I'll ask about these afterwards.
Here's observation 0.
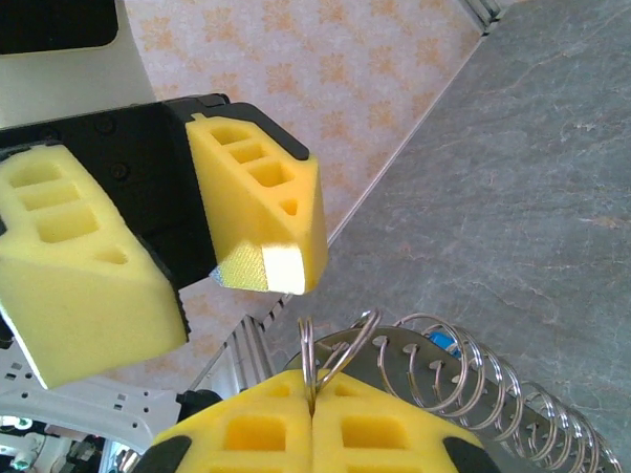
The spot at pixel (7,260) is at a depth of 0.072 metres.
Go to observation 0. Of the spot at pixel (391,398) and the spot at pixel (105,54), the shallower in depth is the spot at pixel (391,398).
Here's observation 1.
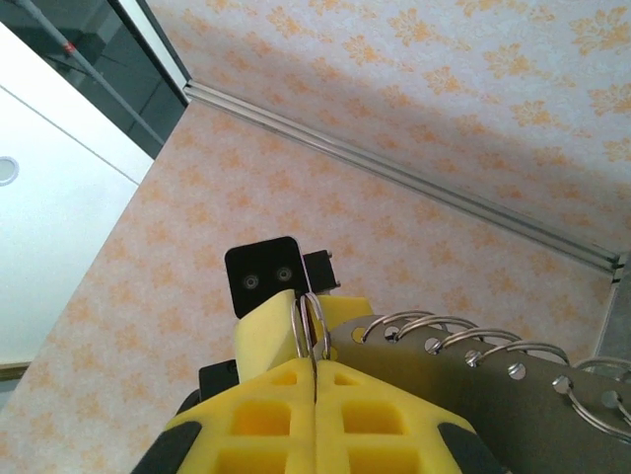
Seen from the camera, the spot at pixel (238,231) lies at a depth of 0.803 metres.
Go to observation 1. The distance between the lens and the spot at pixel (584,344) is 0.702 metres.
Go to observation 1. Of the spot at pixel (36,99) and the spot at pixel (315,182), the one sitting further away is the spot at pixel (36,99).
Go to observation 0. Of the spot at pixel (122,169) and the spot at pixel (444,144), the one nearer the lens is the spot at pixel (122,169).
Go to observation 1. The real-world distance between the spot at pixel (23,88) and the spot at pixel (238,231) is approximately 1.474 metres.
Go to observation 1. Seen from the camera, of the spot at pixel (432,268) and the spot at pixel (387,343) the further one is the spot at pixel (432,268).
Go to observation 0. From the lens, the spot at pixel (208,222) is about 0.135 metres away.
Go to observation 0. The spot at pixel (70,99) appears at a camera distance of 0.130 metres.
